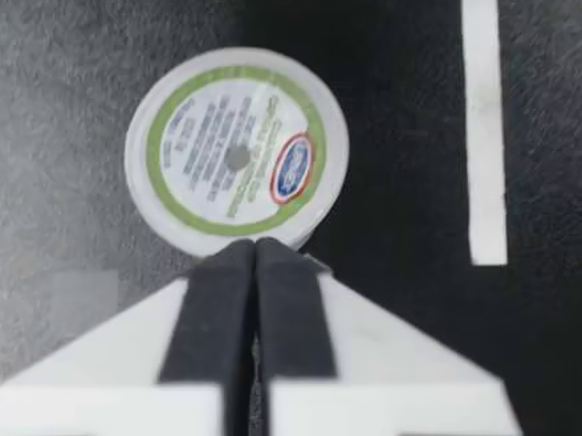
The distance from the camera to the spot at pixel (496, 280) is 21 cm.
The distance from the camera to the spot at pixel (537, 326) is 20 cm.
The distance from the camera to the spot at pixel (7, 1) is 24 cm.
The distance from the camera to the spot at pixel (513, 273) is 21 cm.
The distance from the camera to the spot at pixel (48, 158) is 22 cm.
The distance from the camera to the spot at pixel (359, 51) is 22 cm.
